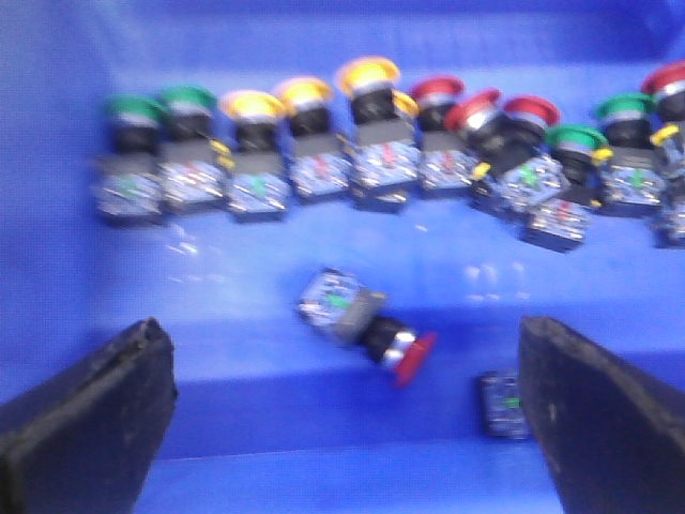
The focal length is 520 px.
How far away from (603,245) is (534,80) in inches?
5.06

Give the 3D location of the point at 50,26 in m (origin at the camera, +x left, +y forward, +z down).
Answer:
(0.148, 0.269, -0.105)

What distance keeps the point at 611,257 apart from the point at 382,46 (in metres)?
0.213

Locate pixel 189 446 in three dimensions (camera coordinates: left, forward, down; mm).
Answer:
(88, 302, 121)

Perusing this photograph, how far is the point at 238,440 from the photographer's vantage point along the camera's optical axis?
0.994 ft

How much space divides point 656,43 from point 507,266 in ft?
0.698

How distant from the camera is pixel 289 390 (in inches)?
12.30

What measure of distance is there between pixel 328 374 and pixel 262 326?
49mm

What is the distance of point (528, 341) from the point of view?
9.9cm

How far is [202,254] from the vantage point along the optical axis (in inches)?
13.06

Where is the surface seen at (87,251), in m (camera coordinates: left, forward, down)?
(0.147, 0.303, 0.010)

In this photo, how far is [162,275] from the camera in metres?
0.327

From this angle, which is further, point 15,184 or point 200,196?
point 200,196

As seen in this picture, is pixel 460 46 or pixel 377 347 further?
pixel 460 46

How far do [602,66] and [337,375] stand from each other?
29.4 cm

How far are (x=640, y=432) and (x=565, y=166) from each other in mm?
291

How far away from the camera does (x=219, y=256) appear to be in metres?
0.332

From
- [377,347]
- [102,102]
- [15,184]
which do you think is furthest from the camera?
[102,102]

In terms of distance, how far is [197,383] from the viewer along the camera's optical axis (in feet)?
1.019

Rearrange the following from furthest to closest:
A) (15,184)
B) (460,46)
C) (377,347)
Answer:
(460,46)
(377,347)
(15,184)

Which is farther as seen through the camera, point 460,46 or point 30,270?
point 460,46

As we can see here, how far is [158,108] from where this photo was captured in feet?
1.054

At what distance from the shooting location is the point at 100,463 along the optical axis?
0.077 meters
